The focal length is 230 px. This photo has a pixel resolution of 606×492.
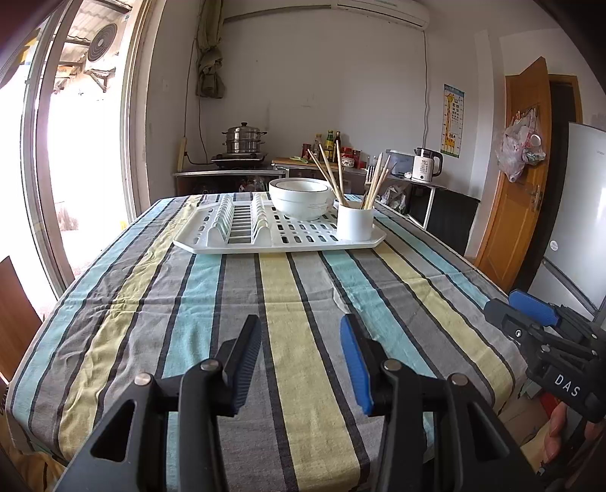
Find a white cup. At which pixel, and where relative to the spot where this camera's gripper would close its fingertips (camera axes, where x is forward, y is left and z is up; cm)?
(354, 223), offset (26.6, -9.7, 9.9)

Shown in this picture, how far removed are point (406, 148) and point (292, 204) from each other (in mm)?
1672

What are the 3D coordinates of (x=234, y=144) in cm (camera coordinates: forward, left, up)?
(135.3, 42.5, 76.0)

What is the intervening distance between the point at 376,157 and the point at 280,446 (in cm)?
178.9

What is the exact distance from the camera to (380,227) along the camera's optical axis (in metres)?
0.529

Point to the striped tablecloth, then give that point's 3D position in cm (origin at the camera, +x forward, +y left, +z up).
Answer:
(295, 302), at (26.9, 0.4, -5.0)

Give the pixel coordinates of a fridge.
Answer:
[583, 212]

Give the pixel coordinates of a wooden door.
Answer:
(526, 170)

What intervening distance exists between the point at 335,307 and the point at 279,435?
162mm

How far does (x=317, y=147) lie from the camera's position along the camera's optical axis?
1637 mm

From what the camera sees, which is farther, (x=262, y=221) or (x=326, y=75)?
(x=326, y=75)

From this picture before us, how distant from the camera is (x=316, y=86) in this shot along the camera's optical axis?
142.6 centimetres

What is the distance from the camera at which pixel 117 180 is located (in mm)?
965

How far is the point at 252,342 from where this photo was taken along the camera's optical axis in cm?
10.0

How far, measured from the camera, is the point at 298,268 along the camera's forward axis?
33.9 cm

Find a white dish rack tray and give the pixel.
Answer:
(280,242)

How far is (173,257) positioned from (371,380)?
14.09 inches

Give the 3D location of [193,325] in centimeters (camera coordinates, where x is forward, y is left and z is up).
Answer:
(21.9, 11.1, -6.8)

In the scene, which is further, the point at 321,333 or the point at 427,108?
the point at 427,108

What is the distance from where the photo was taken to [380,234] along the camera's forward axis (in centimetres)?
42.6

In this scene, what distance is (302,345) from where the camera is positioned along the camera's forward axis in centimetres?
21.3

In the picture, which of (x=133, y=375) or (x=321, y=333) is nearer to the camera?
(x=133, y=375)
